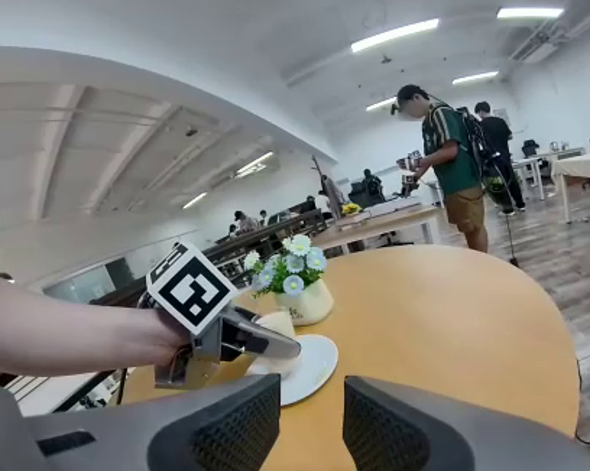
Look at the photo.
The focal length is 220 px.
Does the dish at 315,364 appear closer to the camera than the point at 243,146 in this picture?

yes

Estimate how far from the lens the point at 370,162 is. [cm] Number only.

583.8

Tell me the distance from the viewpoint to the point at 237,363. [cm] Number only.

36.6

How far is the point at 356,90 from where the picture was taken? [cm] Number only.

465.4

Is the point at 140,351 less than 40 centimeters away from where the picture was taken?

yes

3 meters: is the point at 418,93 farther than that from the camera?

no

